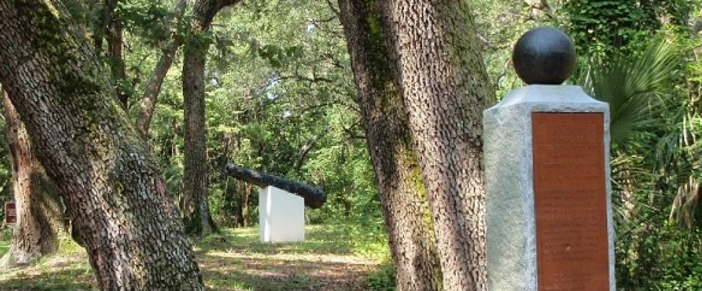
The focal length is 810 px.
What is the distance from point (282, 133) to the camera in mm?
38464

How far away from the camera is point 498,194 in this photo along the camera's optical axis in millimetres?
4326

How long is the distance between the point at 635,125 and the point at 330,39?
18.6 metres

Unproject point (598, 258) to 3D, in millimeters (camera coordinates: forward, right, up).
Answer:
(4303, 1299, -591)

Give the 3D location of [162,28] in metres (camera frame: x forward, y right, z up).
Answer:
(11.24, -2.64, 1.63)

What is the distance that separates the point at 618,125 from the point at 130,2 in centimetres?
788

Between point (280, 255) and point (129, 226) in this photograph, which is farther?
point (280, 255)

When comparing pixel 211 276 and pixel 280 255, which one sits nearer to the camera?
pixel 211 276

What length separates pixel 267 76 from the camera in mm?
26997

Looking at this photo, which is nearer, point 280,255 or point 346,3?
point 346,3

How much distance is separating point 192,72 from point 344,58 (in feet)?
26.8

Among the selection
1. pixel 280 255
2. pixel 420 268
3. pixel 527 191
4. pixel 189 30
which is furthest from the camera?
pixel 280 255

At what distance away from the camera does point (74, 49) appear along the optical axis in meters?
5.59

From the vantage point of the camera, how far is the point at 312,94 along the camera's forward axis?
2767cm

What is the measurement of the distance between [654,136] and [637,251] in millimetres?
1078

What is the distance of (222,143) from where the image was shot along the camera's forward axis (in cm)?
3957

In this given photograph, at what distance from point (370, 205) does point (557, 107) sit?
61.6 feet

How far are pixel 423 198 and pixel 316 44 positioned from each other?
59.5 ft

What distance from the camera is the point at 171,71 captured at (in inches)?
1180

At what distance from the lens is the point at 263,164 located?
38930mm

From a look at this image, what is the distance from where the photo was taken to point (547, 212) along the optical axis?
423cm

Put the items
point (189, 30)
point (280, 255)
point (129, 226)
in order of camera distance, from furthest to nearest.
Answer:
point (280, 255)
point (189, 30)
point (129, 226)

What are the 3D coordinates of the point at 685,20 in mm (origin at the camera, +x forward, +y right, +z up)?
(11837, 4774, 1779)
